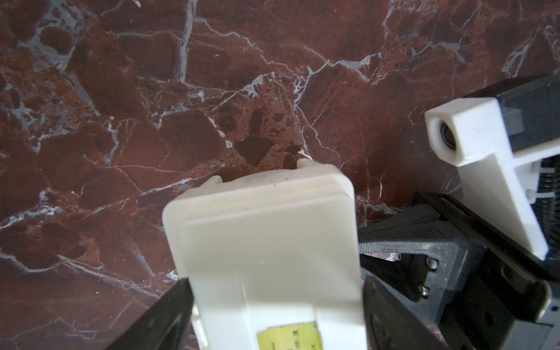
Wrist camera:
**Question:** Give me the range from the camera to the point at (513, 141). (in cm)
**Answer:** It's 10.5 cm away.

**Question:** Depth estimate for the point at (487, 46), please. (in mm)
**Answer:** The depth is 178 mm.

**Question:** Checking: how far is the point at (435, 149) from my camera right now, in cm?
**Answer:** That's 13.6 cm.

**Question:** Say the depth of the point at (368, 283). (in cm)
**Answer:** The point at (368, 283) sits about 9.0 cm away.

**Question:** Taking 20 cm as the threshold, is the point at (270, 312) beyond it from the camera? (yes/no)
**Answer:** no

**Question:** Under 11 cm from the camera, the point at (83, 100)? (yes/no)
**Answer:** no

